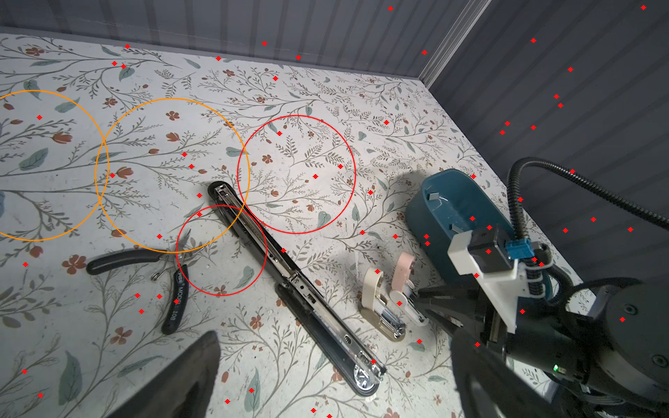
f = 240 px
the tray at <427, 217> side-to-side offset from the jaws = 0.147 m to the right
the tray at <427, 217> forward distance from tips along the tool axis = 0.255 m
